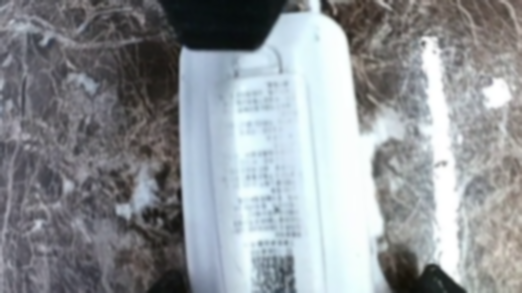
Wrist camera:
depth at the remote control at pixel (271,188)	3 inches.
